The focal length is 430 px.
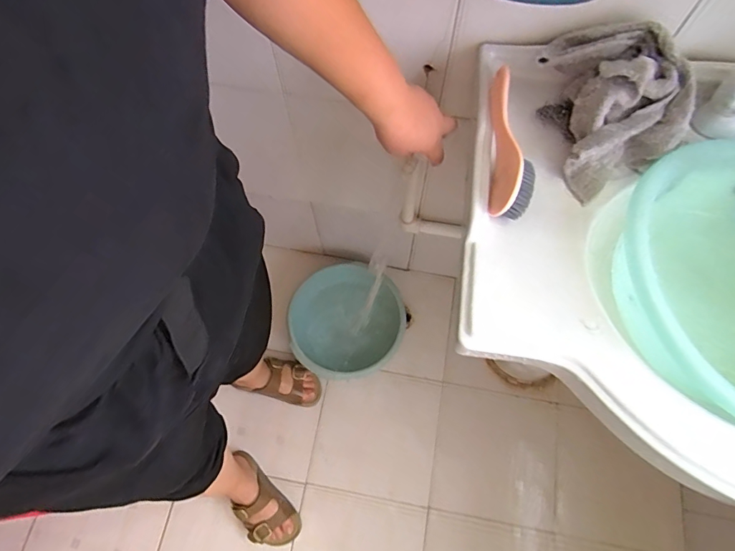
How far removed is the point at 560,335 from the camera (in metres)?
0.427

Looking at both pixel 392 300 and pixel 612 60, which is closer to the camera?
pixel 612 60

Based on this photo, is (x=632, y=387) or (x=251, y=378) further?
(x=251, y=378)

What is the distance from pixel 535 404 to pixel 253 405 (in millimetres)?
732

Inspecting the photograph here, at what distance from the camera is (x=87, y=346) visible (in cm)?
19.1

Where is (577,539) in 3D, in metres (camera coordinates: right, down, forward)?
(0.502, 0.633, 1.039)

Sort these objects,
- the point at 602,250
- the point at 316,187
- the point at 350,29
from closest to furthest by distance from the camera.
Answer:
1. the point at 350,29
2. the point at 602,250
3. the point at 316,187

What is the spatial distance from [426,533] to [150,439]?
89.4cm

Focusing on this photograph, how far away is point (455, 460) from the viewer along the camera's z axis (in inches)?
43.18

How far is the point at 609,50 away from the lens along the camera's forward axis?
0.472m

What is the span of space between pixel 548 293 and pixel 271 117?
55.7 cm

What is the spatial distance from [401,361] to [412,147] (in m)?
0.763

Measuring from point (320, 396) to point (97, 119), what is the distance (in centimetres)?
101.4

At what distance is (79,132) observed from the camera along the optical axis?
0.161 meters

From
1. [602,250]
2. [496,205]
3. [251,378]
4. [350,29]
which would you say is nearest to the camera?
[350,29]

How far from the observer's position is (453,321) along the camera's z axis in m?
1.198

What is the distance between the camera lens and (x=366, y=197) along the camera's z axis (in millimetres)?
952

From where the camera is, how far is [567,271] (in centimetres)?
45.6

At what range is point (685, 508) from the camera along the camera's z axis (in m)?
1.018

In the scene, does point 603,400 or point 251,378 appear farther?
point 251,378

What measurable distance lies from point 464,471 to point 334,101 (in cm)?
92.1

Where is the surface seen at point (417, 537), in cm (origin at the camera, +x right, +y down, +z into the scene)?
(11.7, 61.9, 102.2)

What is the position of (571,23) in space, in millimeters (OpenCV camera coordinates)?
(234, -290, 498)
